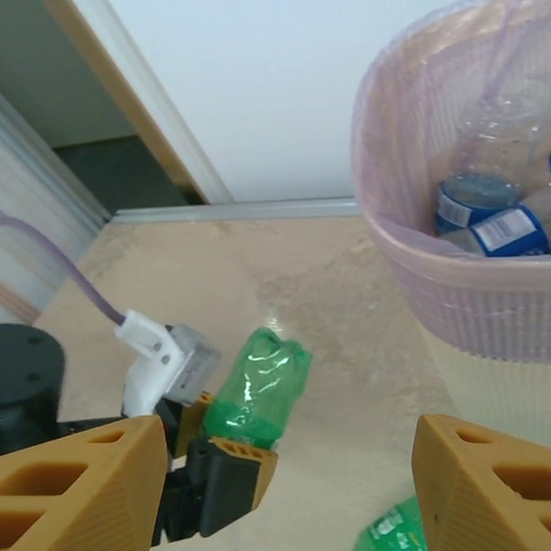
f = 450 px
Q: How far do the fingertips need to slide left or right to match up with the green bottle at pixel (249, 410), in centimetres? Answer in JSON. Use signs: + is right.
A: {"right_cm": -2.9}
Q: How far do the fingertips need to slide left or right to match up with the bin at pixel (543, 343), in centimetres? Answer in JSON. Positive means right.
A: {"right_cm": 12.6}
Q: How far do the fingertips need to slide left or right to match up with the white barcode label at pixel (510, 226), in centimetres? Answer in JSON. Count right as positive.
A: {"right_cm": 15.6}
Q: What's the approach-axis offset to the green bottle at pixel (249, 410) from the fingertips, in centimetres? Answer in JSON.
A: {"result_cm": 17.7}
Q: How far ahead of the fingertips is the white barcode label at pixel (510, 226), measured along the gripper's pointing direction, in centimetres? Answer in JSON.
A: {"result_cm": 23.5}
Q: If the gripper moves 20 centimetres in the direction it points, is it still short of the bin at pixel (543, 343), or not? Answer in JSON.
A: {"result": false}
